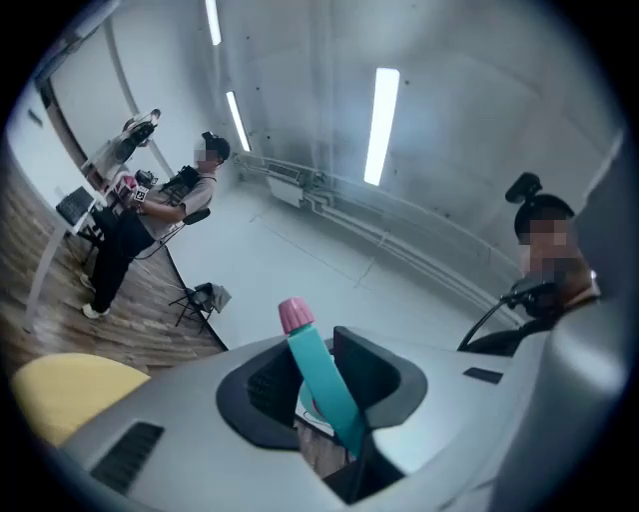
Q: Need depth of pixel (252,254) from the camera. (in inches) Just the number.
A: 117.2
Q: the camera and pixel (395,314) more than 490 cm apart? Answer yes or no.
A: No.
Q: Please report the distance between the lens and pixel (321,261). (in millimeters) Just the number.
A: 2809
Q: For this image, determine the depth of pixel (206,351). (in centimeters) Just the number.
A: 169.7
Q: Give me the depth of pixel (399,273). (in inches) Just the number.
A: 101.6
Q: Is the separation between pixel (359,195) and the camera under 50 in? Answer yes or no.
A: No.
